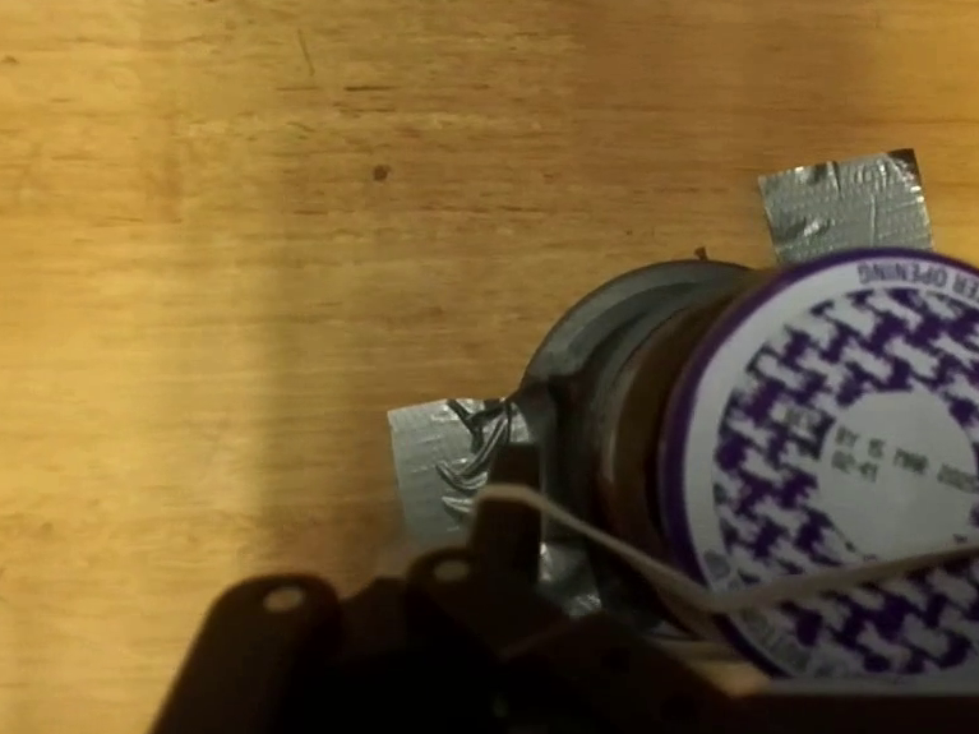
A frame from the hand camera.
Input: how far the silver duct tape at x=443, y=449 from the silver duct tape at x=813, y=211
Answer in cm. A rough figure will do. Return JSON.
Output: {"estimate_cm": 13}
